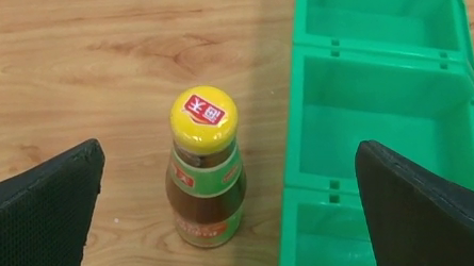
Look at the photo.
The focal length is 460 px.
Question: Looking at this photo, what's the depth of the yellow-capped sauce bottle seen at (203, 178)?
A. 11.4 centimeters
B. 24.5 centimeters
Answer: B

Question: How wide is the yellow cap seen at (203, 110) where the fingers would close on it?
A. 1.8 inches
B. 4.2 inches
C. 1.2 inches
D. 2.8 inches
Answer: C

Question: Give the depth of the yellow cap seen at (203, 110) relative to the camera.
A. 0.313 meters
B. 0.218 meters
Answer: B

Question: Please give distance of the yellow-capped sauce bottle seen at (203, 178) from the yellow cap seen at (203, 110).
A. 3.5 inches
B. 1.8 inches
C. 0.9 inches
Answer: B

